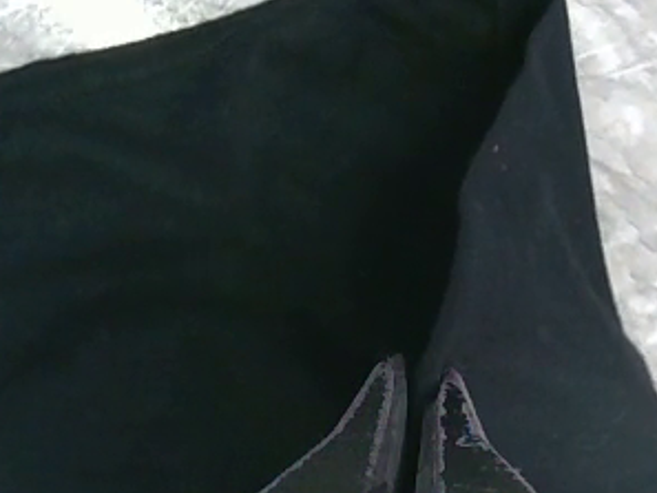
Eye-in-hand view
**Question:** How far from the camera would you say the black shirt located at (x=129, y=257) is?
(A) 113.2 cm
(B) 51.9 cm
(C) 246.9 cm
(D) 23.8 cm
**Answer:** D

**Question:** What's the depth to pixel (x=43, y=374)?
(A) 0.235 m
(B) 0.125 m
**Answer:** A

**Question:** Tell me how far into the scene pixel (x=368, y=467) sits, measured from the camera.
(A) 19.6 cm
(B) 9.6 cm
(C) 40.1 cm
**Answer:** B

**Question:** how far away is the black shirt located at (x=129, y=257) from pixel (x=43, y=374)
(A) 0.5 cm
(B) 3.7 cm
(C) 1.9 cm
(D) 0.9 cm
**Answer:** B

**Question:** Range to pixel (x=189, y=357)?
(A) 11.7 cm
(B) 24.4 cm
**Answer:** B

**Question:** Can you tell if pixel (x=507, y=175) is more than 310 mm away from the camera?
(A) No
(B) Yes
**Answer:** A

